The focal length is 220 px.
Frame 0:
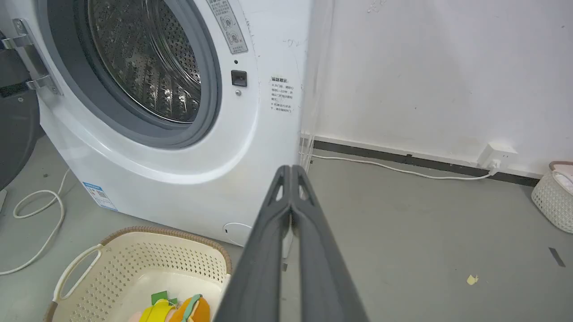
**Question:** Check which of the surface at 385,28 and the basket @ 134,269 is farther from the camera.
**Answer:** The surface at 385,28

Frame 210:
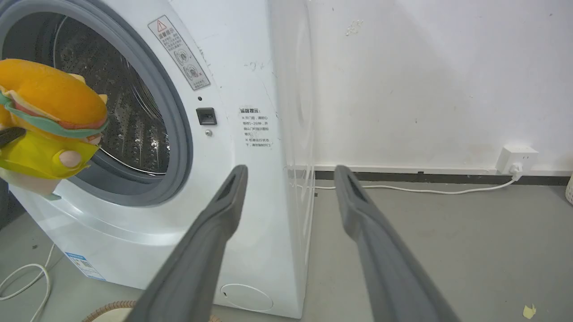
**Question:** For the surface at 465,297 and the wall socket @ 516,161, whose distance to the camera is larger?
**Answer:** The wall socket @ 516,161

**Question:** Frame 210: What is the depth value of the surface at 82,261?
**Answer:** 538mm

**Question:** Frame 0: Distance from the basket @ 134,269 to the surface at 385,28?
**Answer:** 974mm

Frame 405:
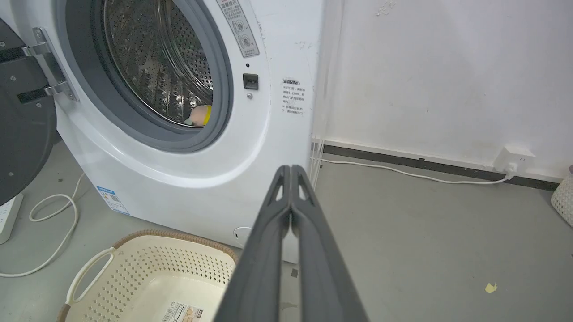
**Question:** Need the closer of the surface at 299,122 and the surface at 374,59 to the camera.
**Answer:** The surface at 299,122

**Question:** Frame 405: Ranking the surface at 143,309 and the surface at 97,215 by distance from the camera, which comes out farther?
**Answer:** The surface at 97,215

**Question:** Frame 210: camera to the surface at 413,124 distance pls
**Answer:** 734mm

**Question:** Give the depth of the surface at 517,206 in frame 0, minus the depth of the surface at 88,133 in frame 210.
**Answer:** 512mm

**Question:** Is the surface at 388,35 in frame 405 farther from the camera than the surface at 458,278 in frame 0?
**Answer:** Yes

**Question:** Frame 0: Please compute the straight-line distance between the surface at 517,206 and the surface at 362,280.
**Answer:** 696mm

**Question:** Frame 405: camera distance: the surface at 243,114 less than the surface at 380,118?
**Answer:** Yes

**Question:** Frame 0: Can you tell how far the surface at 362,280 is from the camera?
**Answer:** 564mm

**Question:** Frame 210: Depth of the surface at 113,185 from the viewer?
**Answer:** 417mm

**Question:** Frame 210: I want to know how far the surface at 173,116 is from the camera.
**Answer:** 281mm

